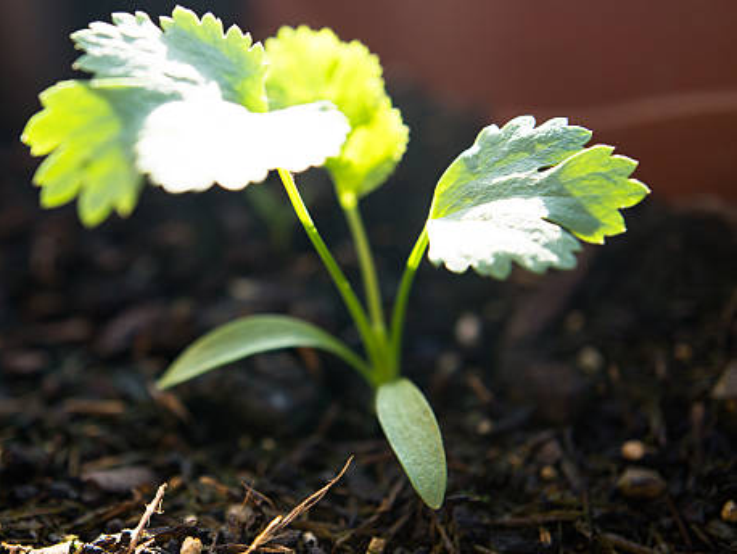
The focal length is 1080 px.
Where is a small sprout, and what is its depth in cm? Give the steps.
Position in the image: (341, 128)
Edges: (47, 89), (568, 268)
Size in pixels = sqrt((568 - 47)^2 + (268 - 89)^2) = 551 px
Actual size: about 4.2 cm
Distance = focal length * actual size / size in pixels = 1080 * 4.2 / 551 = 8.2 cm
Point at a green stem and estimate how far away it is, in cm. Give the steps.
Position in the image: (333, 269)
Edges: (280, 169), (372, 384)
Size in pixels = sqrt((372 - 280)^2 + (384 - 169)^2) = 234 px
Actual size: about 2.1 cm
Distance = focal length * actual size / size in pixels = 1080 * 2.1 / 234 = 9.7 cm
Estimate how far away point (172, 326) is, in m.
0.115
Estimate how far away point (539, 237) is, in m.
0.080
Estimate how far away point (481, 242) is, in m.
0.080
